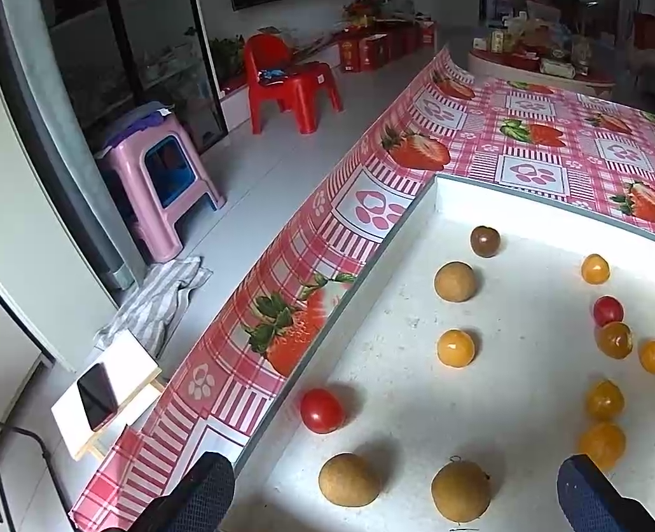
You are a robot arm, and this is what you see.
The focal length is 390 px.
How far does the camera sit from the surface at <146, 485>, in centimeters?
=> 15.0 cm
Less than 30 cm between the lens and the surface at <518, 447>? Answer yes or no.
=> yes
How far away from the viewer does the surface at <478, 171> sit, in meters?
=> 0.371 m
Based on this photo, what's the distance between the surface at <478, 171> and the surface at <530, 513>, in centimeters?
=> 32.2 cm
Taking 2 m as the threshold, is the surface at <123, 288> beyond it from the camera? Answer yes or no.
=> no
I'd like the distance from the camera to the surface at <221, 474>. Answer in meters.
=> 0.091 m
